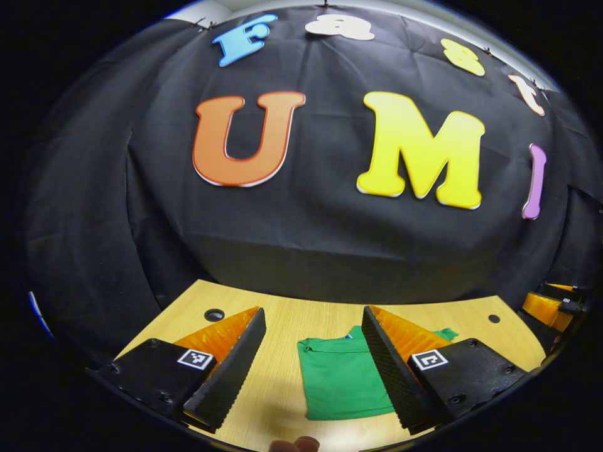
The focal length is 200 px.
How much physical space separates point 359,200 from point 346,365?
0.390 m

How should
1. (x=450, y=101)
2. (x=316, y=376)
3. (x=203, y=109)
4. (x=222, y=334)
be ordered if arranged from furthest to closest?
1. (x=203, y=109)
2. (x=450, y=101)
3. (x=316, y=376)
4. (x=222, y=334)

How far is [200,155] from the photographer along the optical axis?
0.460 metres

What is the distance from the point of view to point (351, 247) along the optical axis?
451mm

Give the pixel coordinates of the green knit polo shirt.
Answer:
(343,382)

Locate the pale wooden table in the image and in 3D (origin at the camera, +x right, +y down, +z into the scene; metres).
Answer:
(283, 326), at (-0.045, 0.257, 0.400)

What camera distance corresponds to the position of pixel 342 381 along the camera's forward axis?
0.794ft

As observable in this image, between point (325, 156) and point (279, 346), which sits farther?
point (325, 156)

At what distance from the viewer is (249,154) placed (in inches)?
17.55

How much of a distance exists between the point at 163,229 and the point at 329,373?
617mm

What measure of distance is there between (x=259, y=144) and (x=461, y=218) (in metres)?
0.539

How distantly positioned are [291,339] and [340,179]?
40.7 centimetres

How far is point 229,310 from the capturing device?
434mm

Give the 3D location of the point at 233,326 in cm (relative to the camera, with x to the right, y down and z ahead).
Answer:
(-4.7, 7.5, 11.2)

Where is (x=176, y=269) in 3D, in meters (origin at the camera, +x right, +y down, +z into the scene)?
(-0.419, 0.160, 0.563)

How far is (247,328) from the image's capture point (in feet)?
0.368

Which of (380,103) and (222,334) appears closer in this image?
(222,334)

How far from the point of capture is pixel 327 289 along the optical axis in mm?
496

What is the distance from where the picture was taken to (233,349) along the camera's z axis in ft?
0.273
